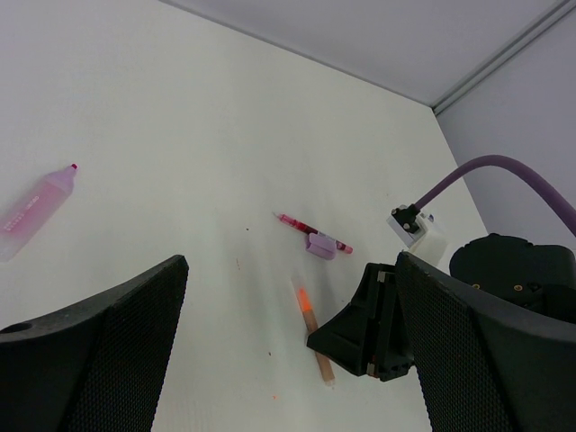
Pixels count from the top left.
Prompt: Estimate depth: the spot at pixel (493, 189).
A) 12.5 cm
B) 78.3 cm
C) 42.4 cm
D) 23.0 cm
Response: B) 78.3 cm

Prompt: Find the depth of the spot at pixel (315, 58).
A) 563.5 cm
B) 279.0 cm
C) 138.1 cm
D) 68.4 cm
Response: D) 68.4 cm

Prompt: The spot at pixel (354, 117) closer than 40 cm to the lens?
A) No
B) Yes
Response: A) No

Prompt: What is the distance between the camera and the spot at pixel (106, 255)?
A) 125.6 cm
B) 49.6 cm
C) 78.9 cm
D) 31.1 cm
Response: D) 31.1 cm

